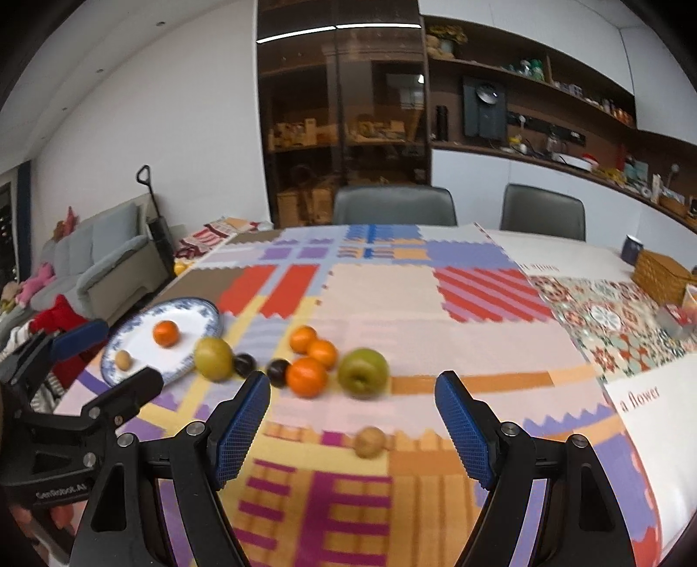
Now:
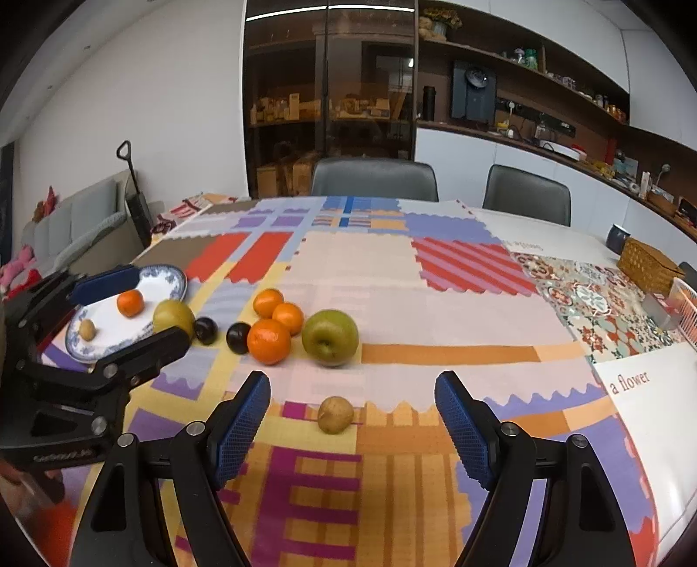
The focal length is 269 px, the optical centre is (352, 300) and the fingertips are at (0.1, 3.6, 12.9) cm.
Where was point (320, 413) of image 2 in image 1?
[355, 441]
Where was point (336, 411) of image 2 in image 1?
[369, 439]
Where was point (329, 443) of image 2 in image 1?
[364, 466]
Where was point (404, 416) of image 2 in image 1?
[430, 442]
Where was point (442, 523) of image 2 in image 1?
[461, 533]
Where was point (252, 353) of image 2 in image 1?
[291, 388]
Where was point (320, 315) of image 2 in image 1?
[354, 354]
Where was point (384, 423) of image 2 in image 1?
[412, 448]
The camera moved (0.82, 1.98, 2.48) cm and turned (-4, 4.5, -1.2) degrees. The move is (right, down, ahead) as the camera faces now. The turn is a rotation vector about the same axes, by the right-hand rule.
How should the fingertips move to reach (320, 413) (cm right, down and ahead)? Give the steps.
Same point in image 1: (355, 441)
Lens distortion: too large to triangulate
Depth ≈ 17.6 cm
Right of the camera ≈ -2.3 cm
Down from the camera ≈ 7.9 cm
Offset = (right, down, depth) − fingertips = (-2.3, 7.9, 17.6) − (0.1, 3.6, 12.9) = (-2.4, 4.3, 4.7) cm
Between the fingers? no
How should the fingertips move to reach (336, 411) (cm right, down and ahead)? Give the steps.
Same point in image 1: (369, 439)
Lens distortion: too large to triangulate
Depth ≈ 17.2 cm
Right of the camera ≈ -1.1 cm
Down from the camera ≈ 7.5 cm
Offset = (right, down, depth) − fingertips = (-1.1, 7.5, 17.2) − (0.1, 3.6, 12.9) = (-1.2, 3.9, 4.3) cm
Between the fingers? no
